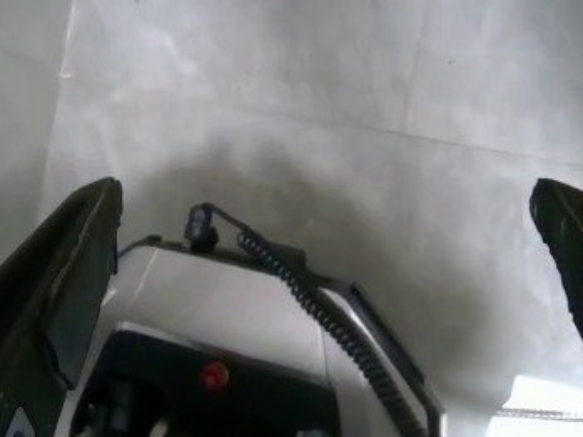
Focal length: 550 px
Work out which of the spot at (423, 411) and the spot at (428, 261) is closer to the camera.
spot at (423, 411)
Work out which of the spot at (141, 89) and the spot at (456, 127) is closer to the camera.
spot at (456, 127)
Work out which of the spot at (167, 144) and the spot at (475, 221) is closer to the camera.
spot at (475, 221)
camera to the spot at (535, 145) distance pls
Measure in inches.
28.7
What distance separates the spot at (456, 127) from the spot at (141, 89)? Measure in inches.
19.4
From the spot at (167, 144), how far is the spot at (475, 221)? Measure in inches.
18.8
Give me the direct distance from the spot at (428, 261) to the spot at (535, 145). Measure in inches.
8.3
